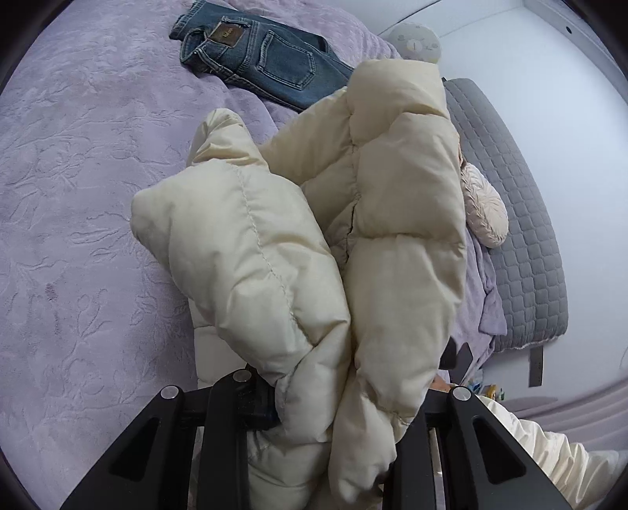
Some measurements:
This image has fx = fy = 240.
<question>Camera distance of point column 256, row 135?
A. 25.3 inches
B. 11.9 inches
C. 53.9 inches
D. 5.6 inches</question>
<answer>B.</answer>
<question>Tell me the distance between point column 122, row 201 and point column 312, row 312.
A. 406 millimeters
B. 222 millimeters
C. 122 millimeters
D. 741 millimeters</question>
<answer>B.</answer>
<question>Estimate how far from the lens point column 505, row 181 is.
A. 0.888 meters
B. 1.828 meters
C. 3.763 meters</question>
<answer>A.</answer>
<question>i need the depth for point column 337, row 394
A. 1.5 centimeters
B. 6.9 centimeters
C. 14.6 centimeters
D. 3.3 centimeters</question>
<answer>B.</answer>
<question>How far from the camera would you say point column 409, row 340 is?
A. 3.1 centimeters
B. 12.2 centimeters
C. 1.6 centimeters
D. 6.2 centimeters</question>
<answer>D.</answer>
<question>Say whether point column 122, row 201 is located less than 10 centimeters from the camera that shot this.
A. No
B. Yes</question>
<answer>A.</answer>
